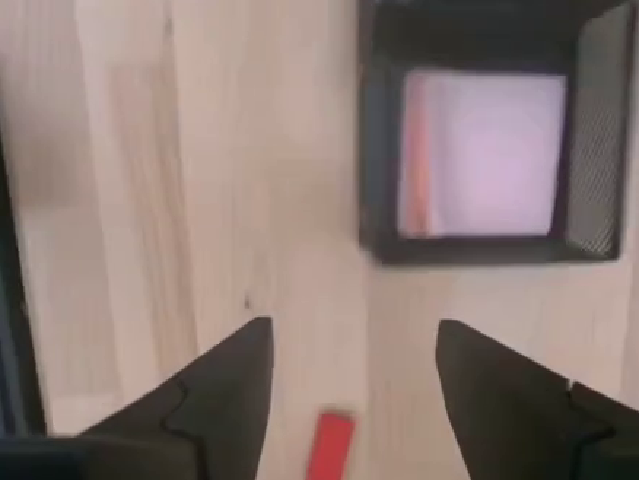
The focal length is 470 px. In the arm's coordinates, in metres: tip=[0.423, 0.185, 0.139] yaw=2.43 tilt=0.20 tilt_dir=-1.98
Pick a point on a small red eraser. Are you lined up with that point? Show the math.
Small red eraser: pixel (331, 450)
Where the gripper would land: (347, 242)
Offset right in the picture ≈ -0.007 m
Offset up in the picture ≈ -0.124 m
Picture right, in the arm's axes = (cos(yaw), sin(yaw)) = (cos(2.43), sin(2.43)) = (-0.757, 0.653)
Picture up, in the arm's axes = (-sin(yaw), cos(yaw)) = (-0.653, -0.757)
Move = offset right × picture right + offset up × picture up = -0.007 × (-0.757, 0.653) + (-0.124) × (-0.653, -0.757) = (0.086, 0.089) m
Target = tip + move = (0.423, 0.185) + (0.086, 0.089) = (0.509, 0.274) m
Distance to move = √(0.086² + 0.089²) = 0.124 m
Lined up (within 0.02 m)? 0.124 ≥ 0.02, so no
